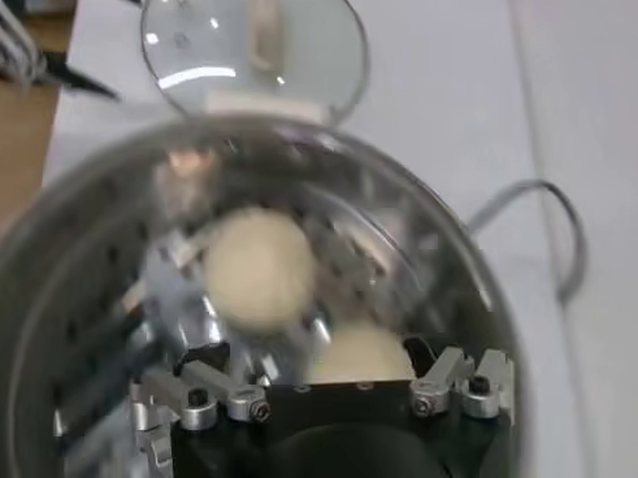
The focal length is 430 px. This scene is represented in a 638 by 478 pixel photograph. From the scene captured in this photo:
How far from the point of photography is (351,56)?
1.809 feet

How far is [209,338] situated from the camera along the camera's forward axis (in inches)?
11.10

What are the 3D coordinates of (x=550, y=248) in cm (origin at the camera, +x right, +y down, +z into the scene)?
(29.3, 1.3, 55.7)

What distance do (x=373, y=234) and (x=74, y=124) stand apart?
0.349 meters

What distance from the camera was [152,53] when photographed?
48.5 cm

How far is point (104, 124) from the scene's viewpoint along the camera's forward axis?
453 millimetres

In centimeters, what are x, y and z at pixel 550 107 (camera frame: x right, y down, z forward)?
(30.3, -17.3, 58.0)

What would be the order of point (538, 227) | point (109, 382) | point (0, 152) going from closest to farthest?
point (109, 382) < point (538, 227) < point (0, 152)

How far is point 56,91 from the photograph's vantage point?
1.218 m

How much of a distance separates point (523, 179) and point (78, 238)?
1.740 feet

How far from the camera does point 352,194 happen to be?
30.8 centimetres

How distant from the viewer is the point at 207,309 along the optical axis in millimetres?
287

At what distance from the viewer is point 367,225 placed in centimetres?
31.9

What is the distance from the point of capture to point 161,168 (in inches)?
10.85

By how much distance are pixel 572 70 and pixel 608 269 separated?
25.2cm

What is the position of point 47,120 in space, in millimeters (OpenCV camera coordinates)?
(-784, -343, 1190)

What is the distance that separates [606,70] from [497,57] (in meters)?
0.143

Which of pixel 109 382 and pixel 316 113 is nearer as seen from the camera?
pixel 109 382

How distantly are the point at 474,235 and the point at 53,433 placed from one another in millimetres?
469

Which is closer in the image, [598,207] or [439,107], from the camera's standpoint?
[598,207]

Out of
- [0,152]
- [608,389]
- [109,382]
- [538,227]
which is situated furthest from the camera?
[0,152]

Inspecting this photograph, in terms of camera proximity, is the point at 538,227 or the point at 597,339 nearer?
the point at 597,339

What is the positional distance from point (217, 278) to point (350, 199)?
112mm
